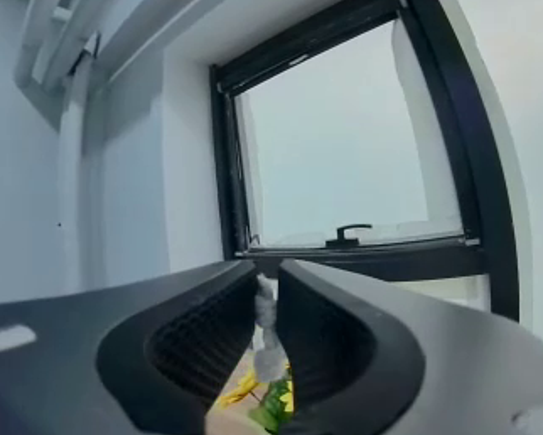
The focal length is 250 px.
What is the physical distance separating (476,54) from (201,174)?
1.020 m

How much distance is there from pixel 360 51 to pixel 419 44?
0.208m

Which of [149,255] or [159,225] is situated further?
[149,255]

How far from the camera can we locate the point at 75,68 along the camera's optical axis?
1.033 meters

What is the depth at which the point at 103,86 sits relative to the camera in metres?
1.269

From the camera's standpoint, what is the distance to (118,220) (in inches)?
45.50

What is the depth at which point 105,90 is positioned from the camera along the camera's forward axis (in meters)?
1.264

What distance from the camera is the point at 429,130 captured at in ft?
2.130

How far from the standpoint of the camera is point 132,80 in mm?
1029

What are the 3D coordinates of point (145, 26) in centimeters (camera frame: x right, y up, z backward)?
(-61.7, 86.6, -89.5)

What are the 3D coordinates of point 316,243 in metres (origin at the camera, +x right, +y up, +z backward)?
(0.160, -0.097, -0.939)

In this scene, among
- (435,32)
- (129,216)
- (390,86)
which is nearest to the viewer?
(435,32)

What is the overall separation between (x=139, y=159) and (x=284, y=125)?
2.064 feet

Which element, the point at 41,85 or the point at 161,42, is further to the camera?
the point at 41,85

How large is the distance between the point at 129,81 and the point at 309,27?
0.940 metres

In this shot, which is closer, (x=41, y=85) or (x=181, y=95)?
(x=181, y=95)

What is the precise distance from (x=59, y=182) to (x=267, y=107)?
1.147 m

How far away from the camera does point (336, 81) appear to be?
2.528 feet

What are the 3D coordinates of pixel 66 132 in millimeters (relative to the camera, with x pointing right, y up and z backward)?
(-1094, 377, -1078)

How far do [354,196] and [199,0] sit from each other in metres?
0.907

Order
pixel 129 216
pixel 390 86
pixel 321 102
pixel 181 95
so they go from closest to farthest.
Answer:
pixel 390 86 → pixel 321 102 → pixel 181 95 → pixel 129 216

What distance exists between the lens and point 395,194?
0.750 m

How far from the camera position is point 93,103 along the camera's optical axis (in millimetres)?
1242
